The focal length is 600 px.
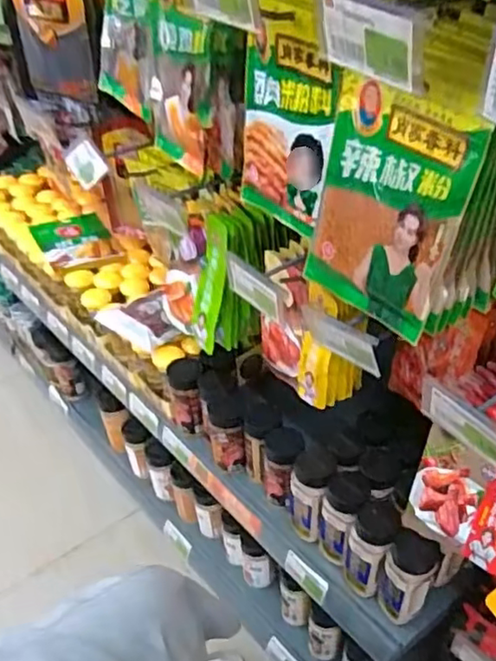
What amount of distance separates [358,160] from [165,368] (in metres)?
0.537

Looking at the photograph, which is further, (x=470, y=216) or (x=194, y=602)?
(x=194, y=602)

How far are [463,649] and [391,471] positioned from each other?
0.243 meters

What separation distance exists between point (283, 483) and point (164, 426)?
0.273 metres

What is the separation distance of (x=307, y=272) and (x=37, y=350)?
93.8 cm

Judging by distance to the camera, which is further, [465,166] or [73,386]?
[73,386]

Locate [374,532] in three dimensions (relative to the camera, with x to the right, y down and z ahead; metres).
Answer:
(0.154, 0.247, 0.686)

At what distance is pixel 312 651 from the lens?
0.857 m

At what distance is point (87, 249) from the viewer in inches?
47.97

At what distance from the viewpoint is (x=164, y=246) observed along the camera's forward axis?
1047 mm

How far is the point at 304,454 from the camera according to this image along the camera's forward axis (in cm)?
81.5

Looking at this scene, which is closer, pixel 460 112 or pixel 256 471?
pixel 460 112

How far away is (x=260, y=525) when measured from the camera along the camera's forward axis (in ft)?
2.869

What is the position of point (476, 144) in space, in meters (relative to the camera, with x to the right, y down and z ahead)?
(0.174, -0.136, 0.468)

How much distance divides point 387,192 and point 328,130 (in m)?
0.112

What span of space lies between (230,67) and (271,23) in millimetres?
120

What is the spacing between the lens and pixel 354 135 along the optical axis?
547 mm

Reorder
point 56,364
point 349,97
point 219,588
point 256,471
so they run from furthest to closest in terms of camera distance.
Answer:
point 56,364, point 219,588, point 256,471, point 349,97

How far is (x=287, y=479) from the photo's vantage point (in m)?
0.828

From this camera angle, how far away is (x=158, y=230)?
102.5 cm

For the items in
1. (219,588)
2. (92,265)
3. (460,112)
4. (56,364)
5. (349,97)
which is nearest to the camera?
(460,112)

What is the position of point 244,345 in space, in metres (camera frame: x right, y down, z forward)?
(0.000, 0.034, 1.061)

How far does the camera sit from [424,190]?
1.661 ft
